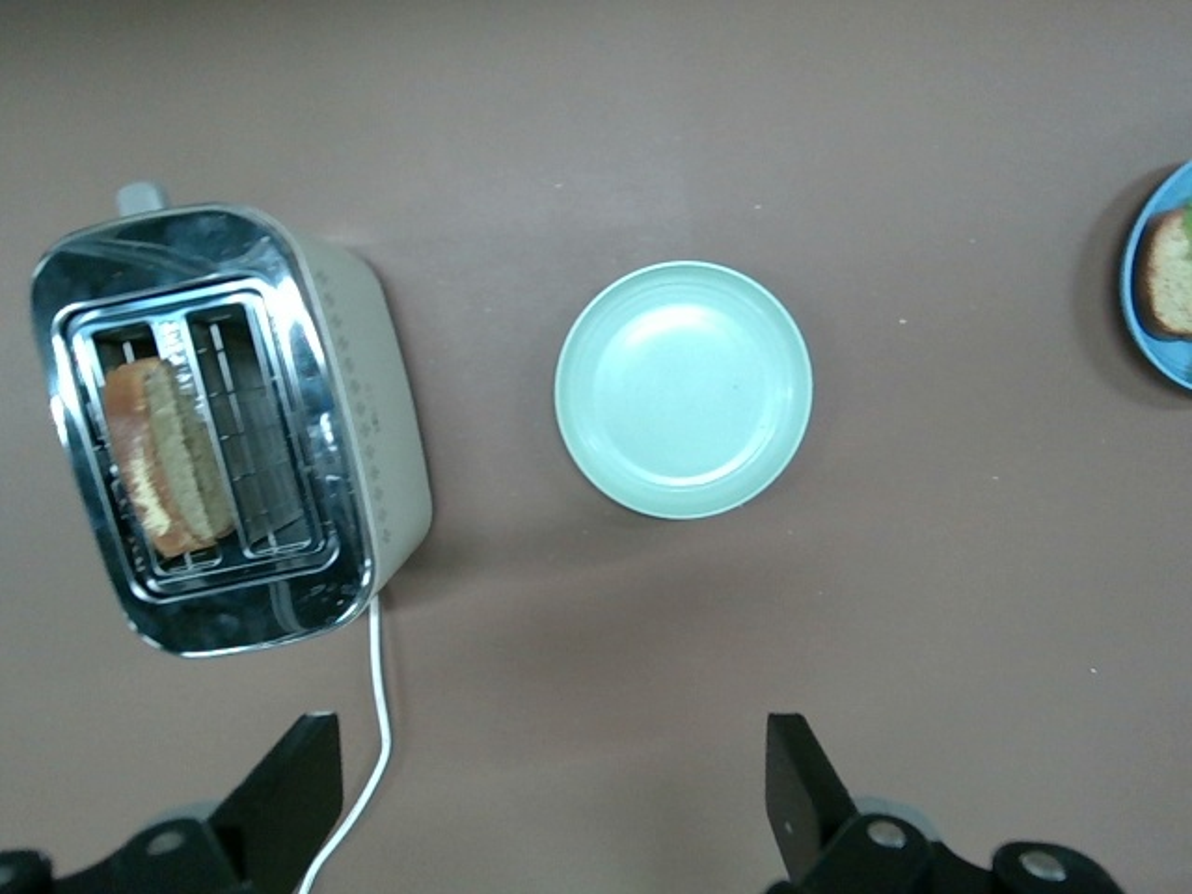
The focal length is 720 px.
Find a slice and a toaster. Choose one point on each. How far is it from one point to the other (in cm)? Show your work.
Slice: pixel (162, 451), depth ≈ 35.9 cm
Toaster: pixel (270, 325), depth ≈ 38.8 cm
Difference in the image plane ≈ 8.0 cm
Depth difference = 38.8 − 35.9 = 2.9 cm
Straight-line distance = √(difference in the image plane² + depth difference²) = √(8.0² + 2.9²) = 8.5 cm
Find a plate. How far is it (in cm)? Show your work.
Position in the image: (684, 364)
Edge pixels: (683, 261), (683, 518)
Apparent size = 518 − 261 = 257 px
Real size ≈ 20.0 cm
Depth = focal length × real size ÷ apparent size = 720 × 20.0 ÷ 257 = 56.0 cm
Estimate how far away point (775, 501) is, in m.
0.597
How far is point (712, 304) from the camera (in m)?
0.562
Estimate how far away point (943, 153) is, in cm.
56.3
